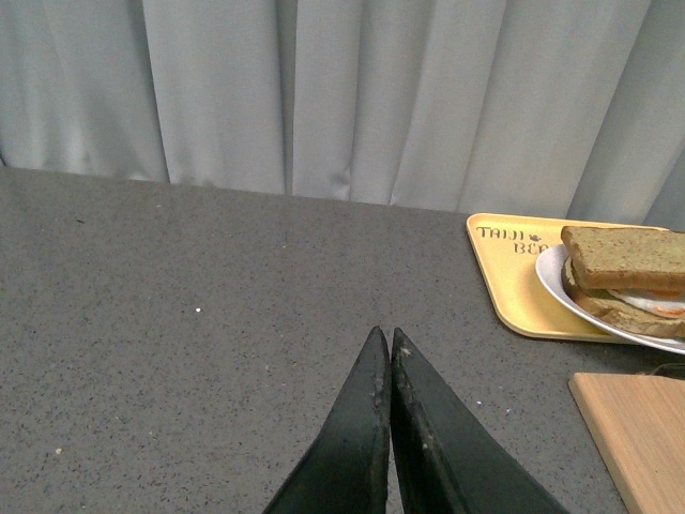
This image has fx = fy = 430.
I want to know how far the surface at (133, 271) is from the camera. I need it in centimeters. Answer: The surface at (133, 271) has a depth from the camera of 47.1 cm.
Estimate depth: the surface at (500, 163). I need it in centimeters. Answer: In camera coordinates, the surface at (500, 163) has a depth of 57.5 cm.
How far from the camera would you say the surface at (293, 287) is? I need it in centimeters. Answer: The surface at (293, 287) appears at a camera distance of 46.7 cm.
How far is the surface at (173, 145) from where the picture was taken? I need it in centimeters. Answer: The surface at (173, 145) has a depth from the camera of 60.1 cm.
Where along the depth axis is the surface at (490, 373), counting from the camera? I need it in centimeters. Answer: Measured from the camera, the surface at (490, 373) is 38.9 cm away.
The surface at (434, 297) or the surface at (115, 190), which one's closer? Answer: Between the surface at (115, 190) and the surface at (434, 297), the one that comes first in depth is the surface at (434, 297).
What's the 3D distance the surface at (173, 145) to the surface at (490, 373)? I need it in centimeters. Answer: distance from the surface at (173, 145) to the surface at (490, 373) is roughly 50.6 cm
